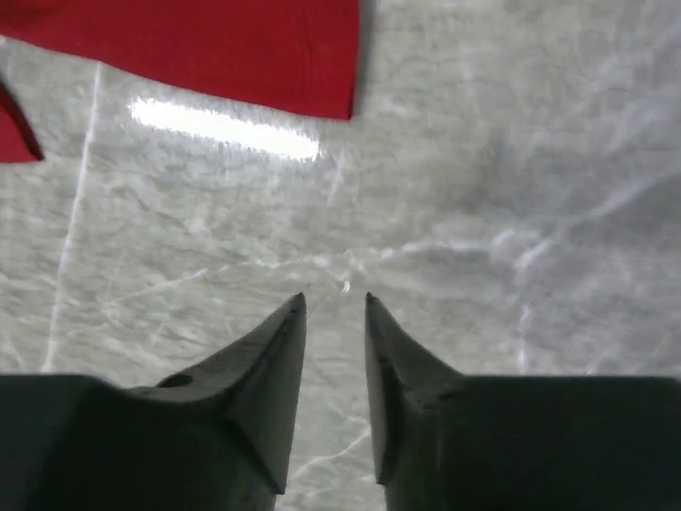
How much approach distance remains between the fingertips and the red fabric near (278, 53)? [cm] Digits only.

8.9

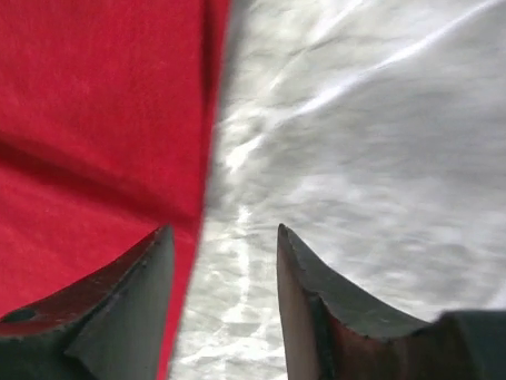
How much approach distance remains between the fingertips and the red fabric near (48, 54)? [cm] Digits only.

5.6

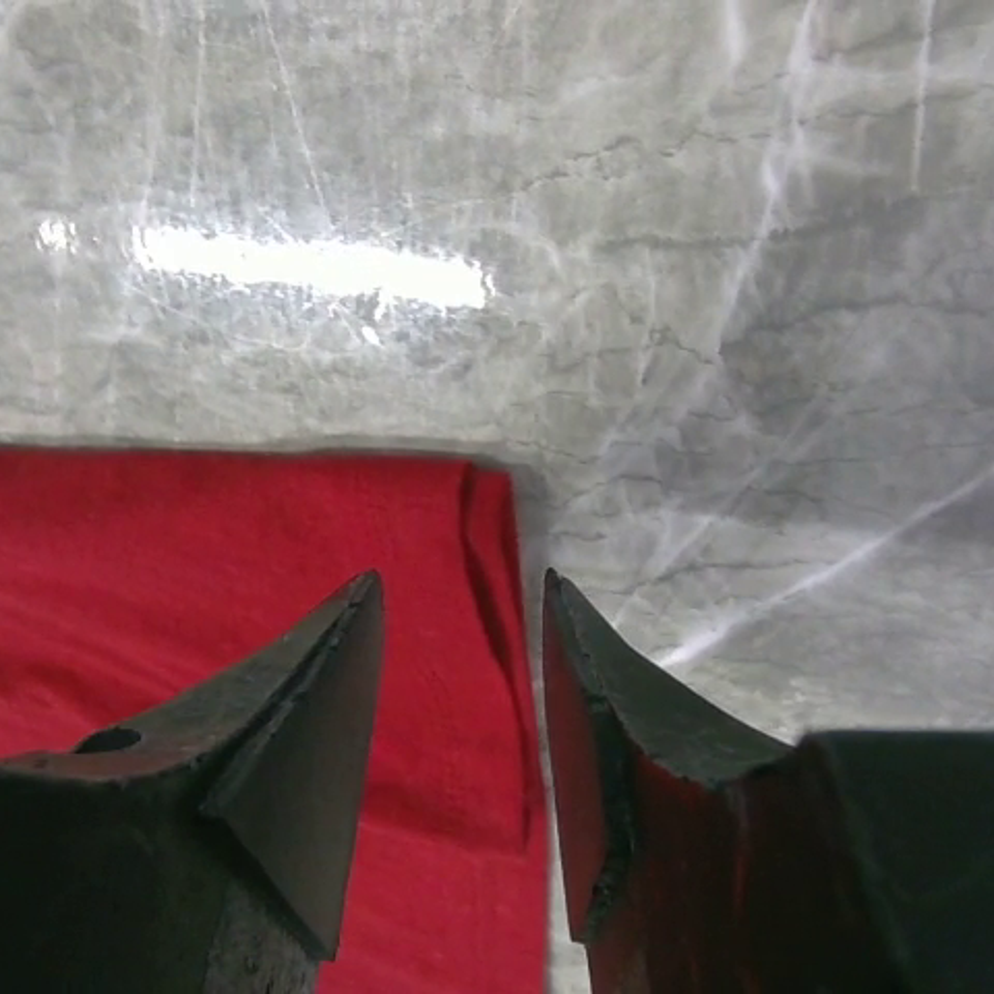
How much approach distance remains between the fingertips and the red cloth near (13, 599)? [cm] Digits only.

4.2

